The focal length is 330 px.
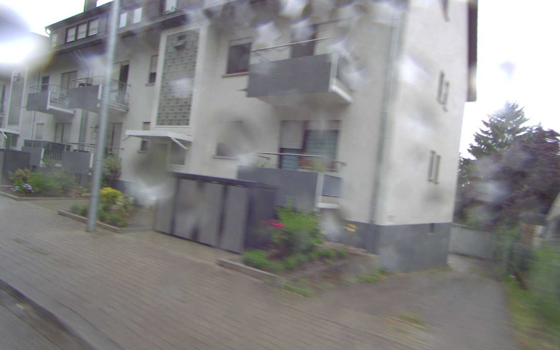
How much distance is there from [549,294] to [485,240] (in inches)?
950

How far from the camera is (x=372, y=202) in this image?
335 inches

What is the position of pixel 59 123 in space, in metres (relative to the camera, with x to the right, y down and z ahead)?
(-12.65, -2.83, 19.89)

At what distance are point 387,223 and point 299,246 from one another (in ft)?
10.8

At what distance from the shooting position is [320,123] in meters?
9.69

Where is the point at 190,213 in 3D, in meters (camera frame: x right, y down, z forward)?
(-1.88, 0.78, 7.09)

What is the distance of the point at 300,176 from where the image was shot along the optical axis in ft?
27.1

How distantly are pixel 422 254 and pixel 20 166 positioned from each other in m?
15.7

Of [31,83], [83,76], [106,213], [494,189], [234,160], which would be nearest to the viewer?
[106,213]

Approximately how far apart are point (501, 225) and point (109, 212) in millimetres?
19228

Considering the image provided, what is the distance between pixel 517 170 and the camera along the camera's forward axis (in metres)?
18.5

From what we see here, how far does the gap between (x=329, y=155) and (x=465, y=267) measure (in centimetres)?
1290

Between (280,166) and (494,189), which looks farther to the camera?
(494,189)

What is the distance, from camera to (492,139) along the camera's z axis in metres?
38.8

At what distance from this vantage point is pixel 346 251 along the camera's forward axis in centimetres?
784

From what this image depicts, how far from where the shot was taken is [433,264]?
1369 cm

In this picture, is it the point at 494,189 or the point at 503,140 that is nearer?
the point at 494,189

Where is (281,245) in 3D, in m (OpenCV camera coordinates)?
(0.03, 1.23, 6.07)

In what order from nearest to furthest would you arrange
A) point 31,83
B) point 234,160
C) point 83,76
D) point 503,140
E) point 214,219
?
point 214,219, point 234,160, point 83,76, point 31,83, point 503,140

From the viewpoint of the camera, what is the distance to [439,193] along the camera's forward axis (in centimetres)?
1353

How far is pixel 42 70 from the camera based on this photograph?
21.5 m

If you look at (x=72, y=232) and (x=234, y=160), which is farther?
(x=234, y=160)

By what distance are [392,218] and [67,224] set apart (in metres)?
7.91
